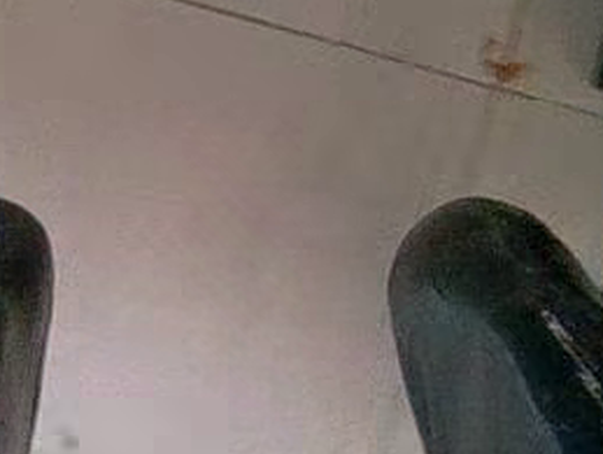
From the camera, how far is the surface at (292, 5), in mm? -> The depth is 556 millimeters.
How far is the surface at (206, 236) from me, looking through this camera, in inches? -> I'd say 22.0 inches.
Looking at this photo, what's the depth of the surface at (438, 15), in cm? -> The depth is 56.3 centimeters.
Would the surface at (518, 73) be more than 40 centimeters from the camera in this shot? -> Yes
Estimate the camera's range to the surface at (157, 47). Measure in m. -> The camera is 0.550 meters from the surface at (157, 47).
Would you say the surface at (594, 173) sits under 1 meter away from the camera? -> Yes
